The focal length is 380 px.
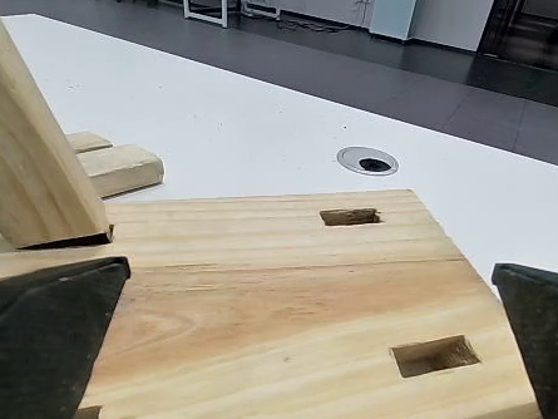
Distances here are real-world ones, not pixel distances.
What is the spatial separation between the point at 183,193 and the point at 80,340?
17.1cm

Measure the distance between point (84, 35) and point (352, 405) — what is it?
0.598 m

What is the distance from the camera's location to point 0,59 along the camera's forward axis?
13.4 cm

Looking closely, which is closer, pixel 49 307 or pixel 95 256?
pixel 49 307

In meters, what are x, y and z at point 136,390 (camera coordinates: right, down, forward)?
(-0.043, 0.055, 0.115)

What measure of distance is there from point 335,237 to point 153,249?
3.18 inches

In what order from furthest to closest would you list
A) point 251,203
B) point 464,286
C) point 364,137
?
point 364,137
point 251,203
point 464,286

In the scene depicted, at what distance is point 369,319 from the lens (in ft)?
0.459

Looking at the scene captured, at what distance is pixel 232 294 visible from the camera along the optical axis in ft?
0.485

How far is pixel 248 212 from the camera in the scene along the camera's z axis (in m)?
0.192

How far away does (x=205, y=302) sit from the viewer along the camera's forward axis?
144 mm

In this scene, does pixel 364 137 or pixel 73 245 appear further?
pixel 364 137

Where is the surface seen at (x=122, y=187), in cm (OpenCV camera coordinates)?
(-9.2, -1.2, 23.9)

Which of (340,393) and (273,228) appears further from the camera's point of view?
(273,228)

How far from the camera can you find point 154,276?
15.3 cm

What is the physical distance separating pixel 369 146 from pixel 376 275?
196 mm

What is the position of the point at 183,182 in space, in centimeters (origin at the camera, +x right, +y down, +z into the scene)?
(-6.3, -1.7, 26.2)

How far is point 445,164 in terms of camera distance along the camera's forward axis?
1.025 feet

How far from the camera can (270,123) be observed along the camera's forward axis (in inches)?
14.07

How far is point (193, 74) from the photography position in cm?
46.0

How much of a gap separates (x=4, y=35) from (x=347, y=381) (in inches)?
6.25

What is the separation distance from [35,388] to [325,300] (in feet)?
0.327

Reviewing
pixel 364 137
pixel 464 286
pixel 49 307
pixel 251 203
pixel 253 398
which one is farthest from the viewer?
pixel 364 137
